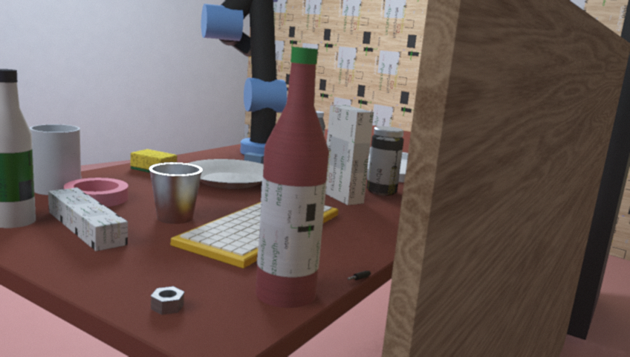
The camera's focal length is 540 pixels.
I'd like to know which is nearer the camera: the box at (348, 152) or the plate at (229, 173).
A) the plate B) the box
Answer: B
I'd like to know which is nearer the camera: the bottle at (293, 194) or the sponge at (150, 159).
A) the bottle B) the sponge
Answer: A
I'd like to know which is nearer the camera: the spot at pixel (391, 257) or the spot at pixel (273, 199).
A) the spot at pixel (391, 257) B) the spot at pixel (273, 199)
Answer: B
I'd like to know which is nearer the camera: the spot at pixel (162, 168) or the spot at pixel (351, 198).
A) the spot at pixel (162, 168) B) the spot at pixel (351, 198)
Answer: A
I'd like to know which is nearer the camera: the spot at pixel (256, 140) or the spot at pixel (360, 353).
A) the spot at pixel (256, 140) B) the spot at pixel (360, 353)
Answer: A
